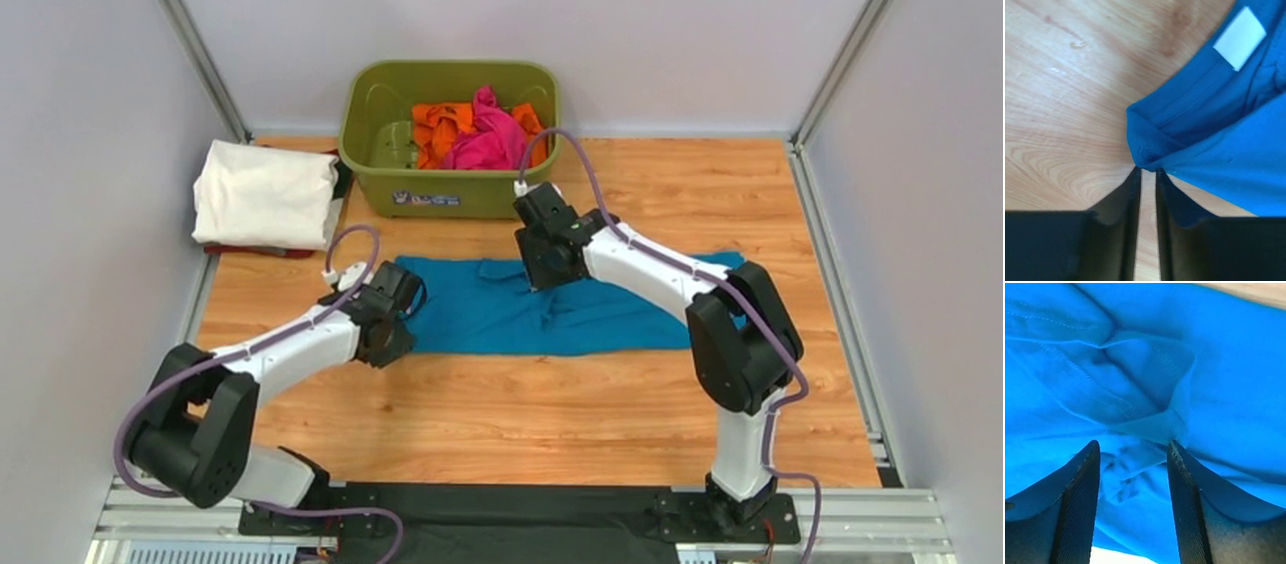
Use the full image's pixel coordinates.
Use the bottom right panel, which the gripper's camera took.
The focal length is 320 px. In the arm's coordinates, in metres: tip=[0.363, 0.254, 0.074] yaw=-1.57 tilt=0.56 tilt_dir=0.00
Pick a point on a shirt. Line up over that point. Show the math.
Shirt: at (1270, 398)
Spot straight below the gripper: (1134, 424)
Error right in the picture ≈ 0.083 m
Error up in the picture ≈ 0.011 m
Picture right, in the arm's axes = (cos(yaw), sin(yaw)) = (cos(-1.57), sin(-1.57)) = (0.001, -1.000)
Picture up, in the arm's axes = (-sin(yaw), cos(yaw)) = (1.000, 0.001)
Move = error right · picture right + error up · picture up = 0.083 · (0.001, -1.000) + 0.011 · (1.000, 0.001) = (0.011, -0.083) m
Target = tip + move = (0.363, 0.254) + (0.011, -0.083) = (0.374, 0.171) m
Length of the move = √(0.011² + (-0.083)²) = 0.084 m
Lined up before moving (within 0.02 m)? 0.084 ≥ 0.02, so no
